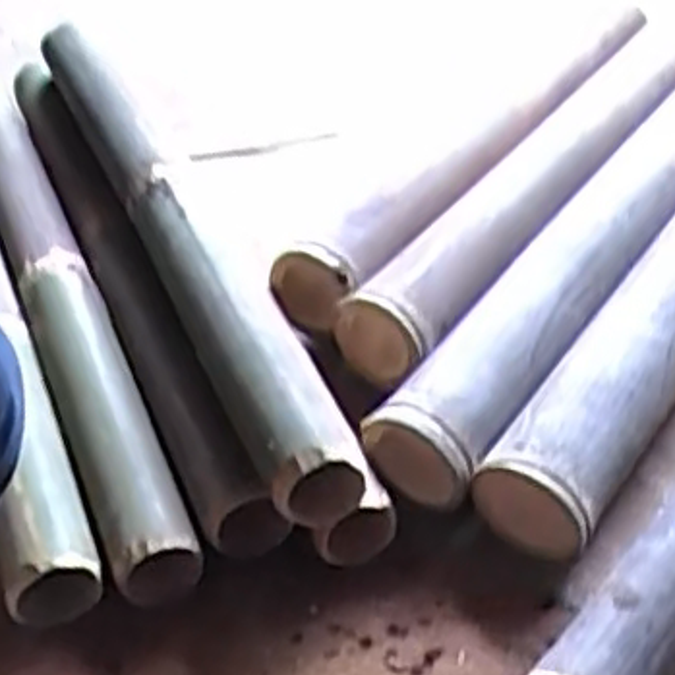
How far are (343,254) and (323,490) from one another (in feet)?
0.786

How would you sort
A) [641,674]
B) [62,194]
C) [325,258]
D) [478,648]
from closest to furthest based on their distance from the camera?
[641,674]
[478,648]
[325,258]
[62,194]

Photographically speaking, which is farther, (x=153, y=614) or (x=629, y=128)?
(x=629, y=128)

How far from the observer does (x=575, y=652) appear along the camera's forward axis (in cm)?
60.5

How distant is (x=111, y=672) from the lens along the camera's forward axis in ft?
2.219

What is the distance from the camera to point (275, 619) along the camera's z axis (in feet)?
2.287

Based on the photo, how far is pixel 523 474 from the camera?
26.98 inches

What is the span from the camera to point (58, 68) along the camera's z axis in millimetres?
1042

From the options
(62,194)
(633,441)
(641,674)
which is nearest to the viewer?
(641,674)

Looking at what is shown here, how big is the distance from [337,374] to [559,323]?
170 mm

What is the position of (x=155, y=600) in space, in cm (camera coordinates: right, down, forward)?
(-10.9, 15.9, 69.4)

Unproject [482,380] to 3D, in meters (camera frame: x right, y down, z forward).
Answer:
(0.096, 0.028, 0.754)

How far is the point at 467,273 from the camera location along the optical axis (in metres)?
0.851

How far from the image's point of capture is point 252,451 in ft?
2.221

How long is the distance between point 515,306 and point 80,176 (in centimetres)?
39.8

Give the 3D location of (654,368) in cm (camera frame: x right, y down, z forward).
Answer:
(20.8, 2.0, 74.0)

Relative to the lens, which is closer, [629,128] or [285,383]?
[285,383]

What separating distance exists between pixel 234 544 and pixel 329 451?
9.2 cm

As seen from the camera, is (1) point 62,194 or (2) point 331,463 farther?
(1) point 62,194

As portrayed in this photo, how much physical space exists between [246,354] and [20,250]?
28.6 centimetres

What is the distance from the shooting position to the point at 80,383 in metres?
0.797

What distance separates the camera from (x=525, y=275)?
2.648 ft

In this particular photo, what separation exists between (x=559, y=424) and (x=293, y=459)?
0.176 metres
